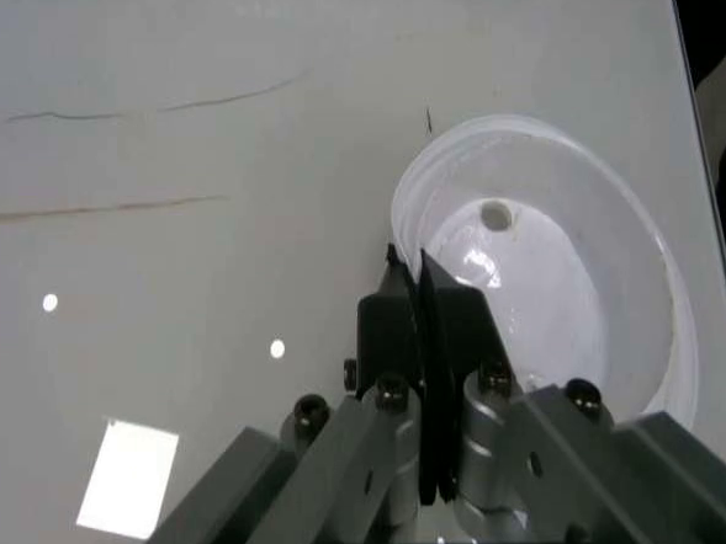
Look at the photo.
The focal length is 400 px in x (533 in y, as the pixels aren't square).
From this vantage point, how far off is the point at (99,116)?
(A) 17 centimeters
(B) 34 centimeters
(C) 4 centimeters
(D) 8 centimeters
(A) 17 centimeters
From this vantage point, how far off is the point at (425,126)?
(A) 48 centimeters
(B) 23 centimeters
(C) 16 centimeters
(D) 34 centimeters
(C) 16 centimeters
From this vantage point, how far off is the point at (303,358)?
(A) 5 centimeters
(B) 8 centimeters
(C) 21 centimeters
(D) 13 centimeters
(D) 13 centimeters
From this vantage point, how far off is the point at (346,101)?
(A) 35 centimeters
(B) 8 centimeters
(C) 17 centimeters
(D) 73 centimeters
(C) 17 centimeters
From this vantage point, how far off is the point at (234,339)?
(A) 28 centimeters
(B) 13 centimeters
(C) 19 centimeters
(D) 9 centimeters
(B) 13 centimeters
